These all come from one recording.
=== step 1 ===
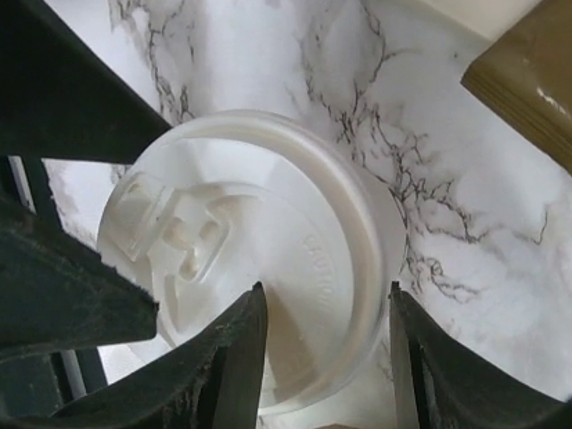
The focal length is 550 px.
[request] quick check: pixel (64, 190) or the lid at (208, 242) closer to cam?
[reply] the lid at (208, 242)
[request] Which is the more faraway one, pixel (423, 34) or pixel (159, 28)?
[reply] pixel (159, 28)
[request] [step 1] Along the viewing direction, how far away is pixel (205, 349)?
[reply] 10.3 cm
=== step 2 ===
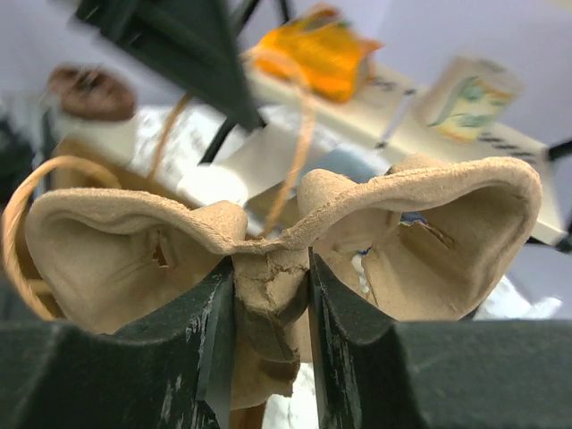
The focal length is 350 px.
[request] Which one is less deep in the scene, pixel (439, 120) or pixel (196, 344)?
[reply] pixel (196, 344)
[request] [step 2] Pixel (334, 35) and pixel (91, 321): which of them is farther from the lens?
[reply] pixel (334, 35)
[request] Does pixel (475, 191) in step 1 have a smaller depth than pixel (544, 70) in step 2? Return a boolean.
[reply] true
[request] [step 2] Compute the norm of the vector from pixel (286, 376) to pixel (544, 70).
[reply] 70.8 cm
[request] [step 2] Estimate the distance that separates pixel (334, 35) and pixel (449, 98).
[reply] 17.2 cm
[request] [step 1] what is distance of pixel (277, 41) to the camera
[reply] 27.6 cm
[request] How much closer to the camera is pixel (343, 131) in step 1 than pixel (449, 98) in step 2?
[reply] 19.3 cm
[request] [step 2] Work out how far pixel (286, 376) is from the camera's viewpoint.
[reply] 13.7 cm
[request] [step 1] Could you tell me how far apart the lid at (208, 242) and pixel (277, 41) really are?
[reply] 15.4 cm
